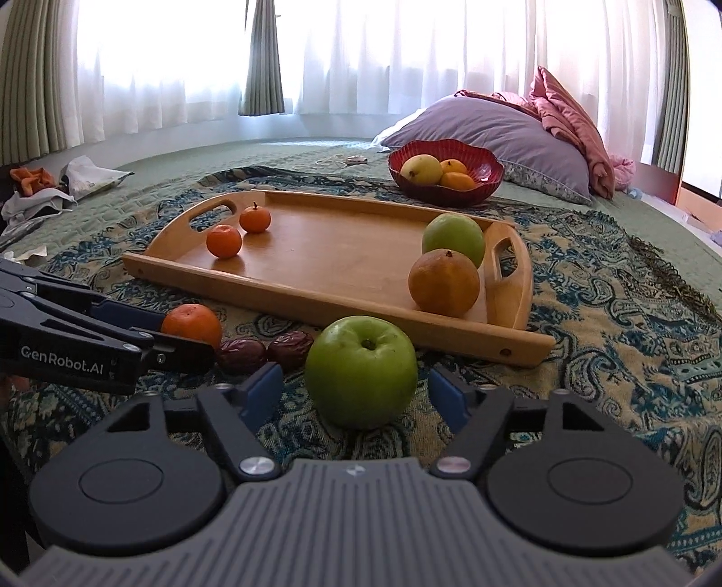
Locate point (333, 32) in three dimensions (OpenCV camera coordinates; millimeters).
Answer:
(-130, -1332, 1380)

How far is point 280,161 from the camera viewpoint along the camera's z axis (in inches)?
35.11

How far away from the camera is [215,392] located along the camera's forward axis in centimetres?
8.5

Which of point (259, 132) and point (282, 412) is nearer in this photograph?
point (282, 412)

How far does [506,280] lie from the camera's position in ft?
0.835

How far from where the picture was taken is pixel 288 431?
0.501ft

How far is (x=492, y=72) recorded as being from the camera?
4.105 ft

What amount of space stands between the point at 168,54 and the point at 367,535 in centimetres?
163.9

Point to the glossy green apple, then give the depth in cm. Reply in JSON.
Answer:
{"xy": [361, 370], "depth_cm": 14.3}

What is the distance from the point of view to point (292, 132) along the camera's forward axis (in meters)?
1.747

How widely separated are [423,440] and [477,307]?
13.0 centimetres

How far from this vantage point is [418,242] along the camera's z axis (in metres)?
0.353

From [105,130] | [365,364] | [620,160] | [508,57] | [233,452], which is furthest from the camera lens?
[508,57]

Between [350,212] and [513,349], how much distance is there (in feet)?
0.972

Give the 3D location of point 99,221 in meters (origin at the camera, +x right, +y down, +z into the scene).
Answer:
(-0.448, -0.116, 0.447)

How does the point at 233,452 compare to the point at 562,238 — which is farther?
the point at 562,238

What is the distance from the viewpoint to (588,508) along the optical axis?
0.122ft

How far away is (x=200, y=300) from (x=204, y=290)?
1.1 centimetres
